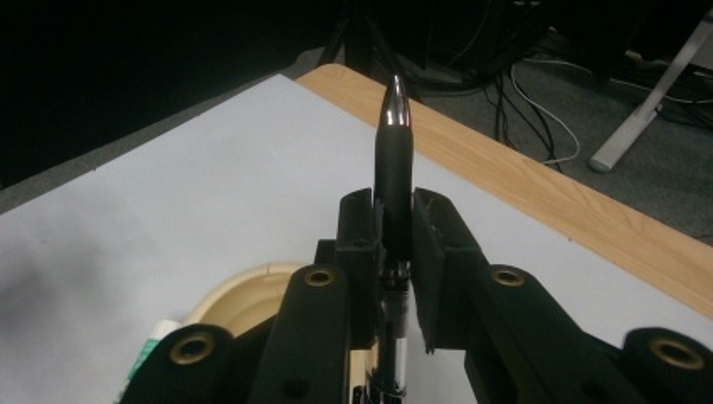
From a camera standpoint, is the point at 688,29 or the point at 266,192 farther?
the point at 688,29

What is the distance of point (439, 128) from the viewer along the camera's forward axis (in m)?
0.445

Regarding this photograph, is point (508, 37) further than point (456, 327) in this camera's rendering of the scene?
Yes

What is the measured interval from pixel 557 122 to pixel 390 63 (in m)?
0.691

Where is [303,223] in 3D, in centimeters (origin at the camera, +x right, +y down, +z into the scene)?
(-4.7, 1.9, 33.2)

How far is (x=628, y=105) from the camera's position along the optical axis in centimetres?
148.0

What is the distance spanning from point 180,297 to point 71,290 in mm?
91

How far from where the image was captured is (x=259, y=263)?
305 mm

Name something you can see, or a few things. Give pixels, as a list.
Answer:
- black pen (392, 152)

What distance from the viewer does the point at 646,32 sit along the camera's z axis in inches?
57.78

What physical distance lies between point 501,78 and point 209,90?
1205mm

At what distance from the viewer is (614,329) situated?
0.265 metres

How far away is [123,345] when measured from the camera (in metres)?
0.262

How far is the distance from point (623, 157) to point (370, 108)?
123.9 cm

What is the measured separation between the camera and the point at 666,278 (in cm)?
31.2

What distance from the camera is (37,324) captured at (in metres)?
0.273

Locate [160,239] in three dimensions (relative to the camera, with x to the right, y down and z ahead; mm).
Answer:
(-173, 34, 322)

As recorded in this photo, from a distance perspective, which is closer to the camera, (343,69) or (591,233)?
(591,233)
